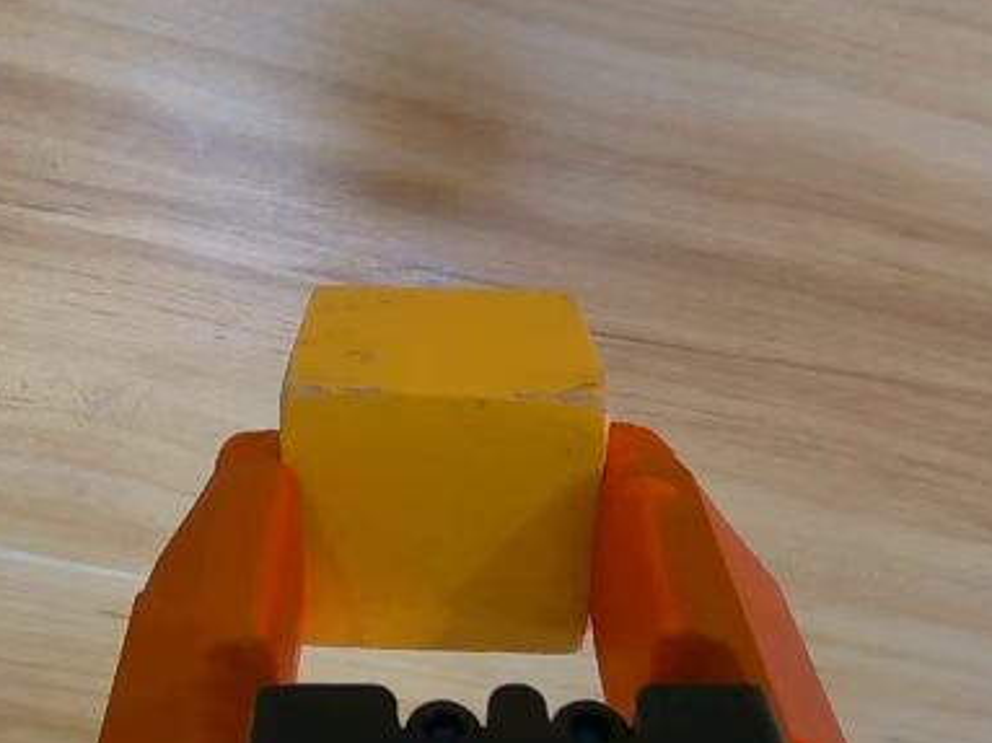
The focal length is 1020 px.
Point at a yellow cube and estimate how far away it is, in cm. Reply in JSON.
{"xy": [444, 423], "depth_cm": 12.6}
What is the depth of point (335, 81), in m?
0.218
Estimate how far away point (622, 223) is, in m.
0.233
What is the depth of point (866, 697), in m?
0.301
